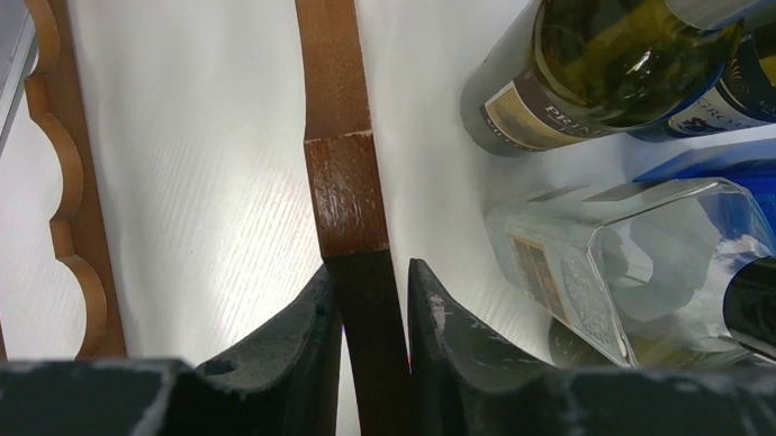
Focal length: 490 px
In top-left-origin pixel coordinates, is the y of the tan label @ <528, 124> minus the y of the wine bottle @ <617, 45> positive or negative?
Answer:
positive
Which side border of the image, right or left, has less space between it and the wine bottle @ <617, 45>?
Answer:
right
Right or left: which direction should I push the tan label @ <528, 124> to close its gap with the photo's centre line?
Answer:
left
